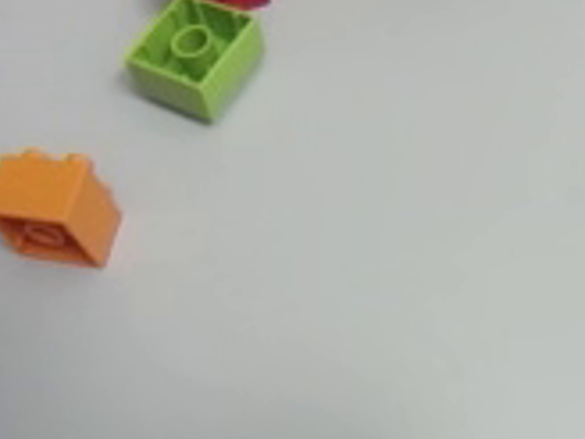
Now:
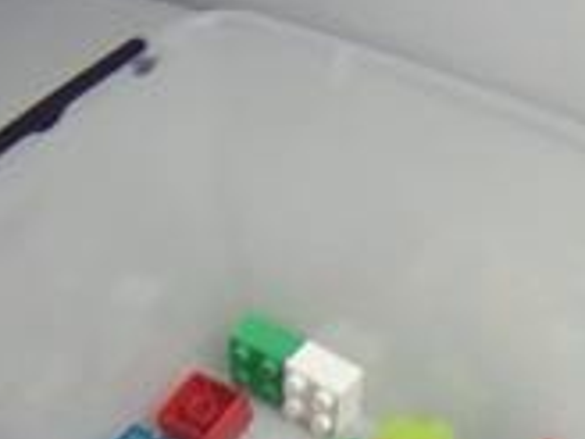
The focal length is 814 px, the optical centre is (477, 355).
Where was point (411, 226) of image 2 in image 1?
out of view
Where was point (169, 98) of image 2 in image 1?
out of view
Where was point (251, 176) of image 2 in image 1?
out of view
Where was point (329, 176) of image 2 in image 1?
out of view
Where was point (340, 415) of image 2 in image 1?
out of view
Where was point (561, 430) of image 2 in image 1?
out of view
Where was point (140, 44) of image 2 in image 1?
out of view
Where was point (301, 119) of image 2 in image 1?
out of view
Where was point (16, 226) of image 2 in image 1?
out of view
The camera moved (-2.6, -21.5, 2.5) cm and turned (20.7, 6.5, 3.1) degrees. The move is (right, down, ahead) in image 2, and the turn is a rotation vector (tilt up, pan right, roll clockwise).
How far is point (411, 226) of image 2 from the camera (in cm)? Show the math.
Match in image 1: out of view, so can't triangulate
Estimated depth ≈ 30.9 cm
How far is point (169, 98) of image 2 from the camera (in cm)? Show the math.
Match in image 1: out of view, so can't triangulate
Estimated depth ≈ 28.5 cm
